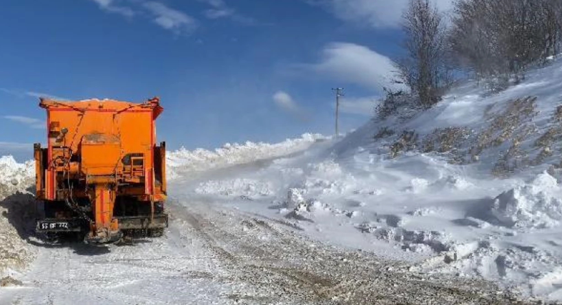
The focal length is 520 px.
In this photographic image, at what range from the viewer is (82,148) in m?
9.97

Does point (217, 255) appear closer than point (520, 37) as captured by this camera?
Yes

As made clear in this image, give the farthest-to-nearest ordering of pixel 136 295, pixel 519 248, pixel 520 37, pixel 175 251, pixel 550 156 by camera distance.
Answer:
pixel 520 37 → pixel 550 156 → pixel 175 251 → pixel 519 248 → pixel 136 295

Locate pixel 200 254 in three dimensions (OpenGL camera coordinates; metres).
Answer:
(-1.52, -1.91, -9.71)

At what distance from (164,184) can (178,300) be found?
4.50m

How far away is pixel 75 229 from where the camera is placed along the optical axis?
990cm

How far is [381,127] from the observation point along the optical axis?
22.1 m

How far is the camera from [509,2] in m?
20.0

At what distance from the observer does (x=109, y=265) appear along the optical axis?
28.4 feet

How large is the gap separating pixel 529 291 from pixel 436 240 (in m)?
2.69

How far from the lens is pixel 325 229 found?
11.8 m

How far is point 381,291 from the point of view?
283 inches

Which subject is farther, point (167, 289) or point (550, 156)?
point (550, 156)

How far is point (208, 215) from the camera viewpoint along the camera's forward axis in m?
14.4

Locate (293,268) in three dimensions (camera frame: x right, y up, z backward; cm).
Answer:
(21, -192, -859)

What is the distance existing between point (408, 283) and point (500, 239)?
240cm

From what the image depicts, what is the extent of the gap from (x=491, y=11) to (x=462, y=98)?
4054mm

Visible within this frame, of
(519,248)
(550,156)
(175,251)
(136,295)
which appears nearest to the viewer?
(136,295)

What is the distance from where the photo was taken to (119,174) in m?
10.1

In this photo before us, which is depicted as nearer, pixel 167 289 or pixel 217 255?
pixel 167 289

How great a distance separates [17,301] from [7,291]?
0.52 m

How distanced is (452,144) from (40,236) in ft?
37.8

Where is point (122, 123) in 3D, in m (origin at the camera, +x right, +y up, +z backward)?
(-3.26, 0.59, -10.63)
